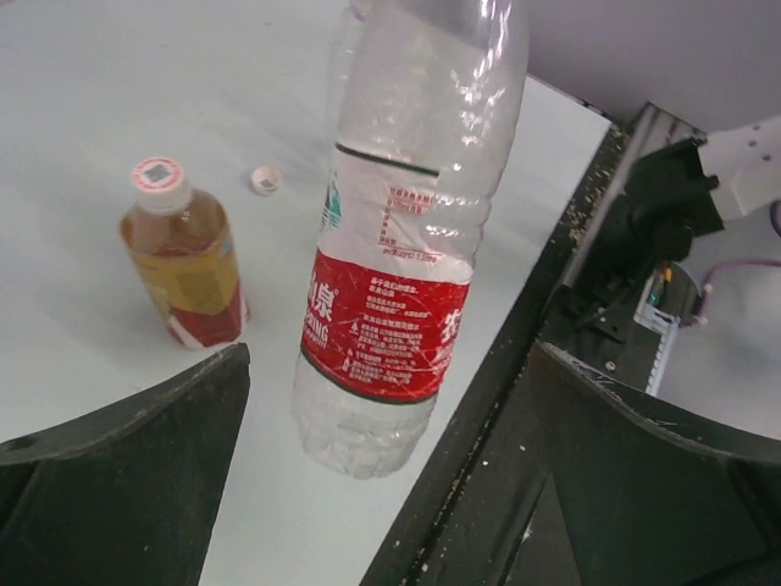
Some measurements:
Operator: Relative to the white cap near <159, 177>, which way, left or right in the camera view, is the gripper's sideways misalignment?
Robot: right
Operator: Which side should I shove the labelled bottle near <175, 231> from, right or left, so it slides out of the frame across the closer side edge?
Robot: right
